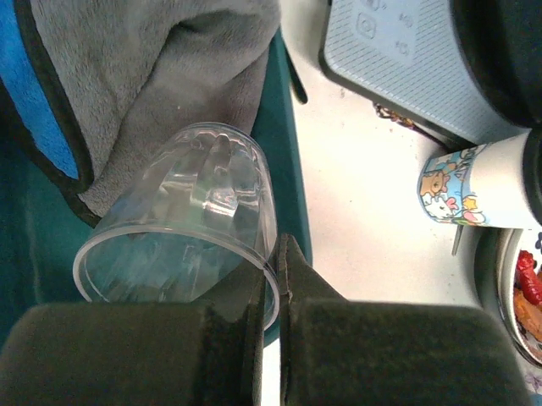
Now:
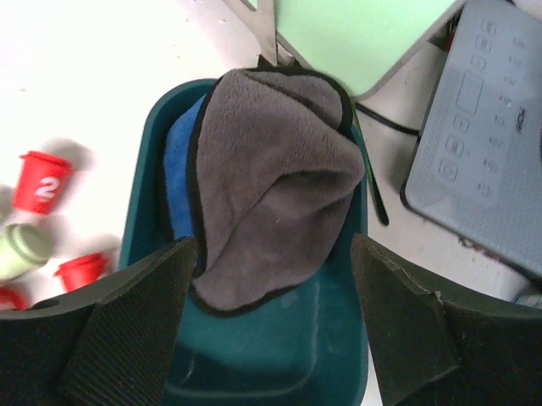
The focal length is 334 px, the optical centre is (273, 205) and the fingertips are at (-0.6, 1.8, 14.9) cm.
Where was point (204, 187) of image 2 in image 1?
[59, 59]
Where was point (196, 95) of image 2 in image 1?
out of view
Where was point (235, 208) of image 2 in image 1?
[116, 92]
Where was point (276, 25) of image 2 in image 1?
out of view
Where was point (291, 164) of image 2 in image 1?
[182, 3]
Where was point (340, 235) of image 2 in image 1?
[260, 107]
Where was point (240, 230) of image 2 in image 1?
[131, 123]
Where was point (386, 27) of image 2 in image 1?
out of view
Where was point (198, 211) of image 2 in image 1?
[60, 95]
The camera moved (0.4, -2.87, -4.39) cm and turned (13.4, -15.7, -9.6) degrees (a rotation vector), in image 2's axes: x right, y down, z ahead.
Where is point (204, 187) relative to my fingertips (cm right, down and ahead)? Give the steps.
Same point in image 1: (59, 59)
Lens distortion: small
Corrected for the turn = (59, 59) rotated by (-13.4, 15.7, 9.6) degrees = (197, 135)
Disparity in y = 135 − 187 = -52 px
Pixels from centre = 135 − 205 = -70 px
Depth = (focal length × move down − pixels from centre × move ahead) ÷ disparity = (334 × (-2.87) − (-70) × (-4.39)) ÷ (-52) = (-958.58 − 307.3) ÷ (-52) = -1265.88 ÷ (-52) = 24.3 cm
Right of the camera = (x − centre x) × depth ÷ focal length = (204 − 273) × 24.3 ÷ 334 = -5.0 cm
Down from the camera = (y − centre y) × depth ÷ focal length = (187 − 205) × 24.3 ÷ 334 = -1.3 cm
From the fingertips = (right, down, depth) − fingertips = (-5.0, -1.3, 24.3) − (-0.6, 1.8, 14.9) = (-4.4, -3.1, 9.4) cm
Would the fingertips close on that exact spot? no
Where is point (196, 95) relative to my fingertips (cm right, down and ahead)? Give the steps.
Same point in image 1: out of view, so can't triangulate
Estimated depth ≈ 24.8 cm
Right of the camera = (x − centre x) × depth ÷ focal length = (196 − 273) × 24.8 ÷ 334 = -5.7 cm
Down from the camera = (y − centre y) × depth ÷ focal length = (95 − 205) × 24.8 ÷ 334 = -8.2 cm
From the fingertips = (right, down, depth) − fingertips = (-5.7, -8.2, 24.8) − (-0.6, 1.8, 14.9) = (-5.1, -10.0, 9.9) cm
Would the fingertips close on that exact spot? no
